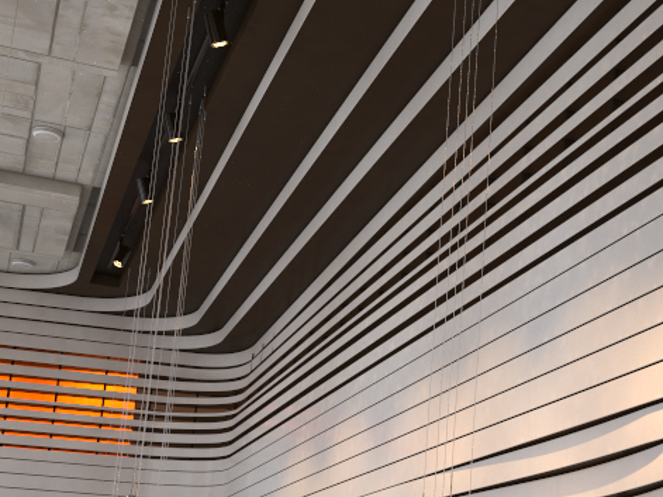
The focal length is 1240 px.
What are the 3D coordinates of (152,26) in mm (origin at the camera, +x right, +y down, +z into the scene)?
(-1281, -1592, 9309)

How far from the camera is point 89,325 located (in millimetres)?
16375

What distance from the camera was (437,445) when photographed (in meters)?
8.27

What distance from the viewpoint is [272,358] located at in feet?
47.1

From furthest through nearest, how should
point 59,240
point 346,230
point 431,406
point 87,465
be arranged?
point 87,465, point 59,240, point 346,230, point 431,406

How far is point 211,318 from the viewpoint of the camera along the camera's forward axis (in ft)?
50.9

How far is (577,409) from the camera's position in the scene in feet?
20.7

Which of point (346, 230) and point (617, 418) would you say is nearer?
point (617, 418)

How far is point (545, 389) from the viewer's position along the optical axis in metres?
6.73

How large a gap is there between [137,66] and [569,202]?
4.65 metres

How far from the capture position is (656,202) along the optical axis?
19.4 feet

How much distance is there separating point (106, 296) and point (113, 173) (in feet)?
14.7

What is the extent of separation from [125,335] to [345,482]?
6865 millimetres

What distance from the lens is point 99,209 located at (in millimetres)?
13085

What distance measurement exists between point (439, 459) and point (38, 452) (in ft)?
29.2

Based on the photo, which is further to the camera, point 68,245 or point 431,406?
point 68,245

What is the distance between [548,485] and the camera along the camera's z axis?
267 inches

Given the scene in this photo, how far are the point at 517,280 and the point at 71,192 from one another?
22.1 ft

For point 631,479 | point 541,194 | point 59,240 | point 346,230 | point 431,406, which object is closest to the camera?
point 631,479

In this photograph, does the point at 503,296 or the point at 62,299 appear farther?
the point at 62,299

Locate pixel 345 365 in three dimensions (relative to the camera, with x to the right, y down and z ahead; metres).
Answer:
(0.13, 1.04, 10.97)

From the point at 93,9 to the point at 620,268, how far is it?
4.72 meters

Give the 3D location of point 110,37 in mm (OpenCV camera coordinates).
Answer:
(-1630, -1552, 9583)
